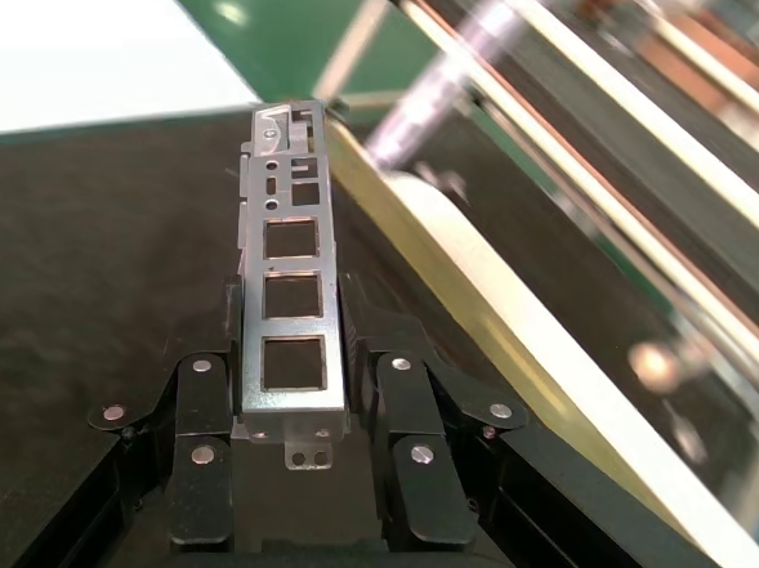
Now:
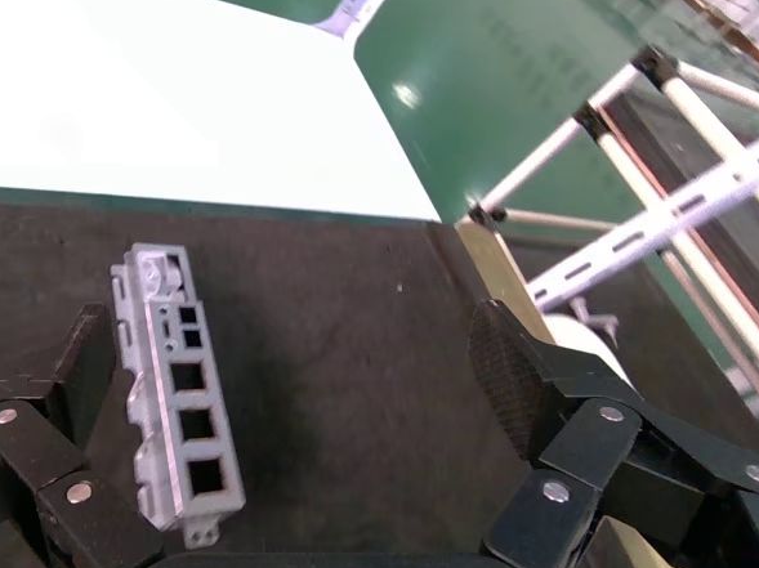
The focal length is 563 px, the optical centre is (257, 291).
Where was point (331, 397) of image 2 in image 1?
[188, 291]
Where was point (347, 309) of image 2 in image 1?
[185, 205]
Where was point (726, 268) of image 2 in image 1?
[533, 105]
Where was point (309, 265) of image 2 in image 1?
[137, 170]
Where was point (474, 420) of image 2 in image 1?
hidden
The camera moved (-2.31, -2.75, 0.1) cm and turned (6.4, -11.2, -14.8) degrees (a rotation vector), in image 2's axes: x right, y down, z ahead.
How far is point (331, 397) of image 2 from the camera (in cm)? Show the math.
Match in image 1: (188, 291)
Lens distortion: small
With the camera's turn undone = (188, 291) rotated by (-6.4, 11.2, 14.8) degrees = (291, 350)
Shift in y = 350 - 397 = -47 px
Pixels from centre = 350 - 291 = 59 px
Depth = (focal length * move down - pixels from centre * move ahead) / shift = (563 * (-2.75) - 59 * 0.1) / (-47) = (-1548.25 - 5.9) / (-47) = -1554.15 / (-47) = 33.1 cm
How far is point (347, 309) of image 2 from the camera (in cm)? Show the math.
Match in image 1: (185, 205)
Lens distortion: small
With the camera's turn undone = (185, 205) rotated by (-6.4, 11.2, 14.8) degrees = (311, 267)
Shift in y = 267 - 309 = -42 px
Pixels from centre = 267 - 291 = -24 px
Depth = (focal length * move down - pixels from centre * move ahead) / shift = (563 * (-2.75) - (-24) * 0.1) / (-42) = (-1548.25 - (-2.4)) / (-42) = -1545.85 / (-42) = 36.8 cm
